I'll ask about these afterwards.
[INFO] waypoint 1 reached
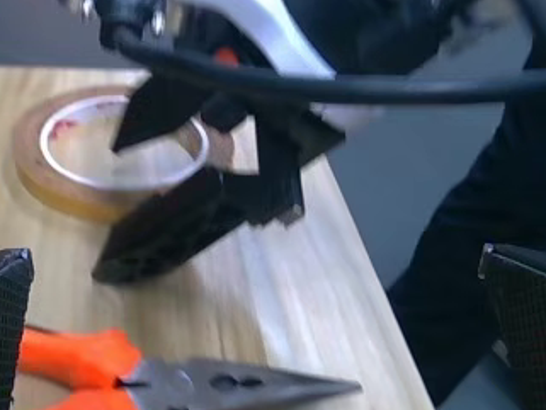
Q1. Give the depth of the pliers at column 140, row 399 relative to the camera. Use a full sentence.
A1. The camera's distance to the pliers at column 140, row 399 comes out to 8.1 inches.

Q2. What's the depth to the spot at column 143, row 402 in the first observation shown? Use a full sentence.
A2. The spot at column 143, row 402 in the first observation shown appears at a camera distance of 8.1 inches.

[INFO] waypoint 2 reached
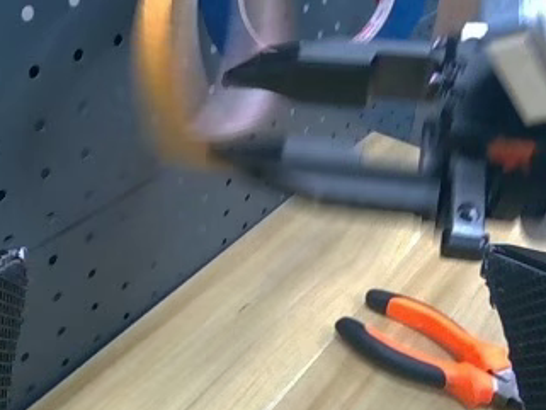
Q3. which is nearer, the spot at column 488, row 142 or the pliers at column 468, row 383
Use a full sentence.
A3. For the spot at column 488, row 142 versus the pliers at column 468, row 383, closer to the camera is the spot at column 488, row 142.

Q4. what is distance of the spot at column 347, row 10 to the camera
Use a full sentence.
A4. The photo places the spot at column 347, row 10 at a depth of 18.3 inches.

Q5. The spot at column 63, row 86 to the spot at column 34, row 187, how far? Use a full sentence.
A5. In the real scene, the spot at column 63, row 86 and the spot at column 34, row 187 are separated by 1.8 inches, point to point.

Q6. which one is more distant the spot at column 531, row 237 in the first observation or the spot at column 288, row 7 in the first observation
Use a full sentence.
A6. When the spot at column 531, row 237 in the first observation and the spot at column 288, row 7 in the first observation are compared by camera distance, the farther is the spot at column 531, row 237 in the first observation.

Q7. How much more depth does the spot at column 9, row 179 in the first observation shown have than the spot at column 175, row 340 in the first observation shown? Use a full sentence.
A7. The additional distance from the camera to the spot at column 9, row 179 in the first observation shown, beyond the spot at column 175, row 340 in the first observation shown, is 2.3 inches.

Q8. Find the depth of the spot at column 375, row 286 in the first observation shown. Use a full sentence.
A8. The range from the camera to the spot at column 375, row 286 in the first observation shown is 10.9 inches.

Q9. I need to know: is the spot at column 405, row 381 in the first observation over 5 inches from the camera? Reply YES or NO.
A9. YES

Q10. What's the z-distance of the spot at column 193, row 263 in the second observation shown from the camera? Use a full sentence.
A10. The spot at column 193, row 263 in the second observation shown is at a depth of 16.7 inches.

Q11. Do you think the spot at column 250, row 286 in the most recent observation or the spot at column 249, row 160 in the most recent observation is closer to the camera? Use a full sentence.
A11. Comparing the spot at column 250, row 286 in the most recent observation and the spot at column 249, row 160 in the most recent observation, the smaller distance from the camera belongs to the spot at column 249, row 160 in the most recent observation.

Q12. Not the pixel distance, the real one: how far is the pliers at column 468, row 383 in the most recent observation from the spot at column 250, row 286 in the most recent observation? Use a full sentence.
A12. The straight-line distance between the pliers at column 468, row 383 in the most recent observation and the spot at column 250, row 286 in the most recent observation is 5.5 inches.

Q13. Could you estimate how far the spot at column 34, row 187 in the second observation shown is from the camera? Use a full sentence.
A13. From the look of it, the spot at column 34, row 187 in the second observation shown is 10.9 inches from the camera.

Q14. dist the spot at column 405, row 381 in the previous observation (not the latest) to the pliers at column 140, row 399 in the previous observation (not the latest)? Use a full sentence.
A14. The vector from the spot at column 405, row 381 in the previous observation (not the latest) to the pliers at column 140, row 399 in the previous observation (not the latest) has a length of 3.8 inches.

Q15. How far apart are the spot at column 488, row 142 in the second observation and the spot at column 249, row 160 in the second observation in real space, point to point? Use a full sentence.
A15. The distance separating the spot at column 488, row 142 in the second observation and the spot at column 249, row 160 in the second observation is roughly 2.9 inches.

